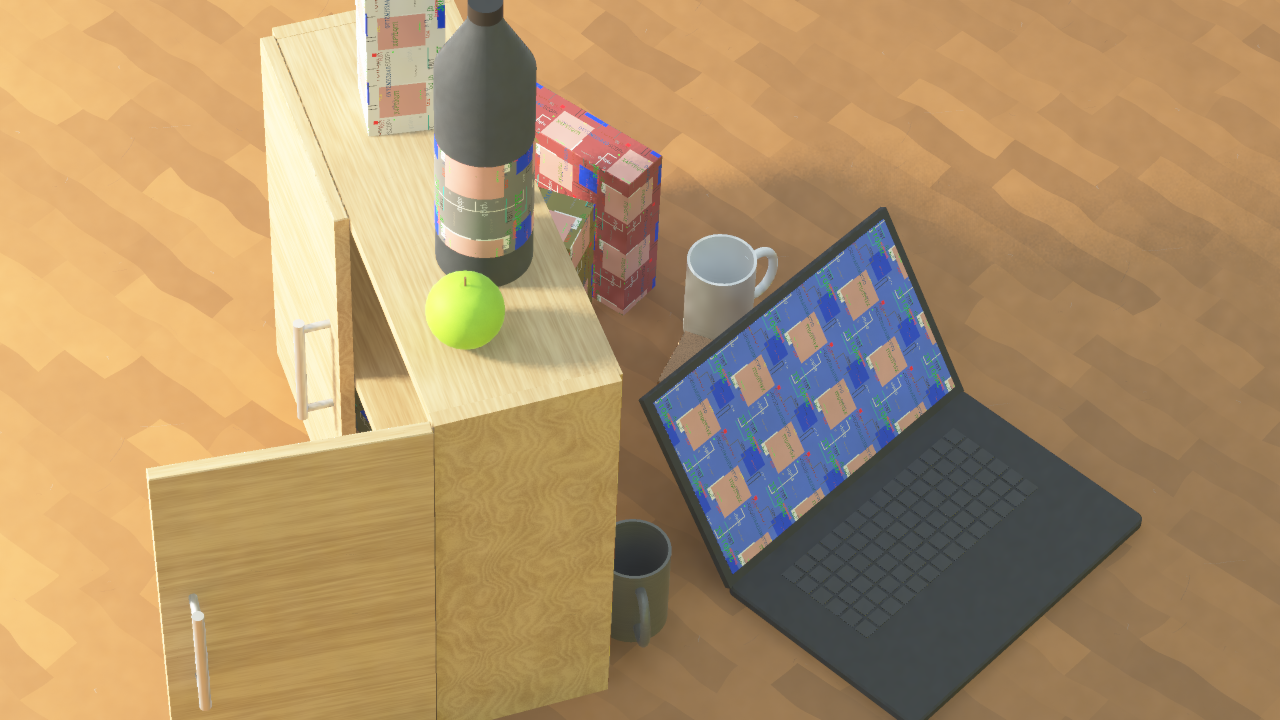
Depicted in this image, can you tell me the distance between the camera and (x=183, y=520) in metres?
3.381

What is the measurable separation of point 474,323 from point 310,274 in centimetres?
36.9

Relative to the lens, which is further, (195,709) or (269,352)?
(269,352)

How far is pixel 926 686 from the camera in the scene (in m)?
3.762

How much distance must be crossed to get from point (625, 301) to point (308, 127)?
0.560 meters

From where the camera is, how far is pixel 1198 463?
397.2 cm

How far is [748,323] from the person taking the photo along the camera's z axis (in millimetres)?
3825

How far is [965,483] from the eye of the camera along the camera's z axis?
3929 millimetres

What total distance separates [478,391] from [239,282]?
745 mm

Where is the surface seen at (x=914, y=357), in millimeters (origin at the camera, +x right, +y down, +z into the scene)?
(277, -3, 3964)

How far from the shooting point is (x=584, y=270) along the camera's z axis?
12.950 ft

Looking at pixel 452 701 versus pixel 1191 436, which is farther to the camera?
pixel 1191 436

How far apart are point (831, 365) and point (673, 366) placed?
0.190 meters

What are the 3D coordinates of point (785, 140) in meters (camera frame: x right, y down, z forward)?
(0.158, -0.238, 4.251)

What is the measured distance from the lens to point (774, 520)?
386.2 centimetres

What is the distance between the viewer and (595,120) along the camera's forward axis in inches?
156.88
